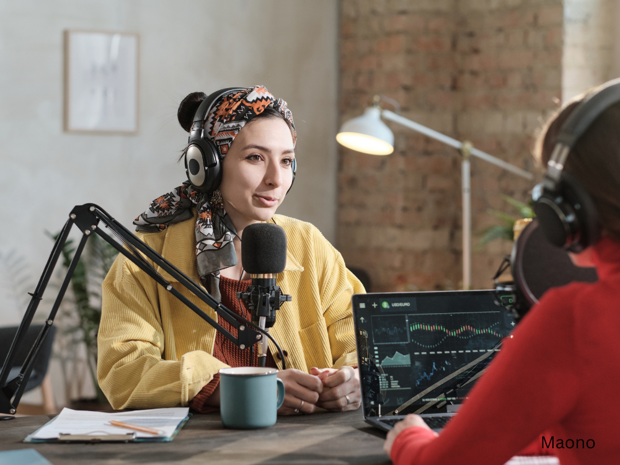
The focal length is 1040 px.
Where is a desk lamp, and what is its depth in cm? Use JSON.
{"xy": [382, 144], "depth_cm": 327.7}
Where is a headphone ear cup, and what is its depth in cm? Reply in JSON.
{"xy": [581, 212], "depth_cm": 116.1}
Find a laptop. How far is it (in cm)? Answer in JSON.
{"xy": [424, 351], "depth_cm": 154.2}
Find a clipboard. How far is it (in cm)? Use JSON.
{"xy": [104, 437], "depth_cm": 142.2}
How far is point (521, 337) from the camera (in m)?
1.16
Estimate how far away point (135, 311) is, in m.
1.75
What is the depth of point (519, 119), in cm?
370.3
